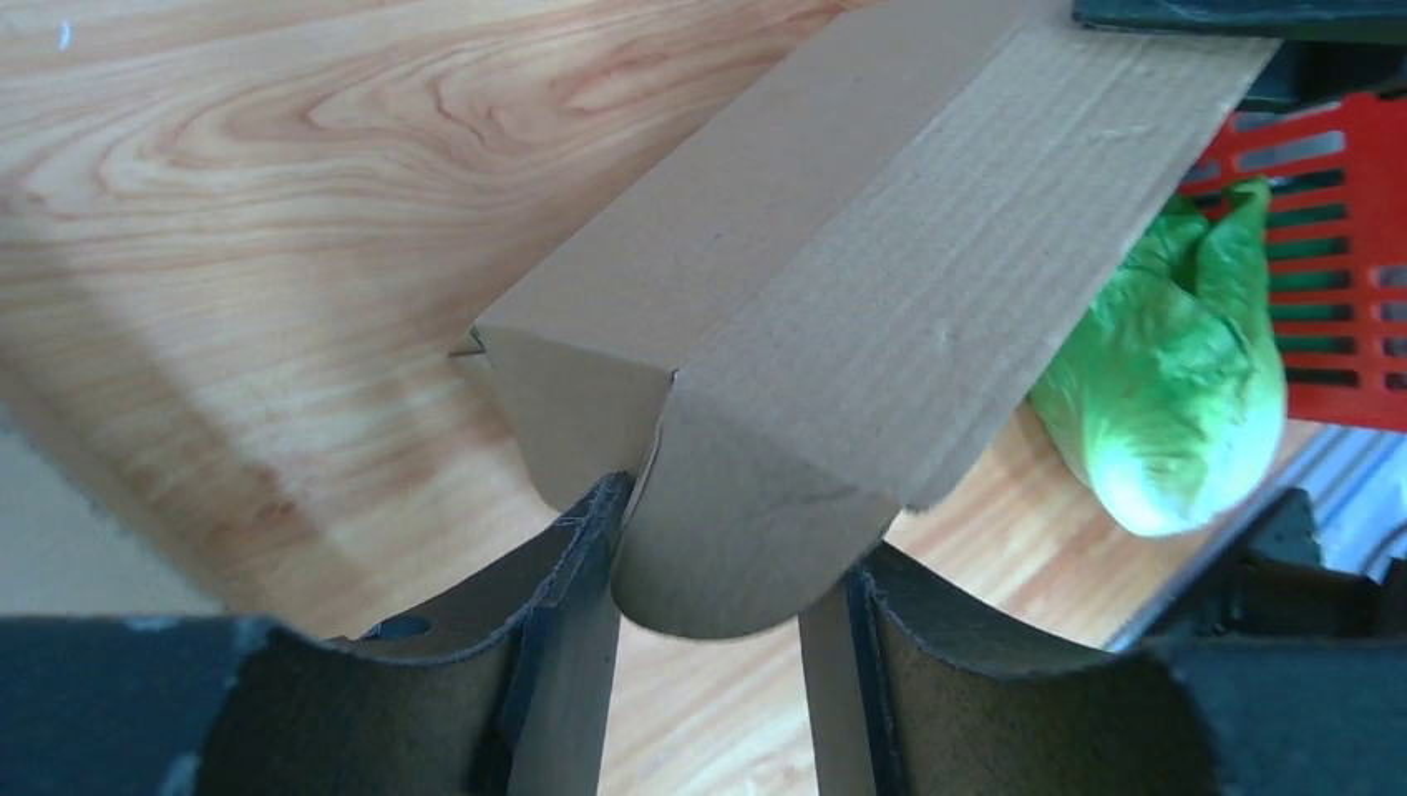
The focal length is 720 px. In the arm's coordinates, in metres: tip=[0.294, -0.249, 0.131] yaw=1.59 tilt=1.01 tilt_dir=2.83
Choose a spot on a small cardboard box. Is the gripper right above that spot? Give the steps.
Small cardboard box: at (774, 344)
Going straight down, the gripper lands at: (709, 489)
Gap right in the picture ≈ -0.002 m
Gap up in the picture ≈ 0.027 m
Picture right, in the arm's axes = (cos(yaw), sin(yaw)) = (cos(1.59), sin(1.59)) = (-0.019, 1.000)
Picture up, in the arm's axes = (-sin(yaw), cos(yaw)) = (-1.000, -0.019)
Move = gap right × picture right + gap up × picture up = -0.002 × (-0.019, 1.000) + 0.027 × (-1.000, -0.019) = (-0.027, -0.003) m
New position = tip + move = (0.294, -0.249) + (-0.027, -0.003) = (0.267, -0.252) m
Distance to move = √((-0.027)² + (-0.003)²) = 0.027 m
Lined up (within 0.02 m)? 0.027 ≥ 0.02, so no
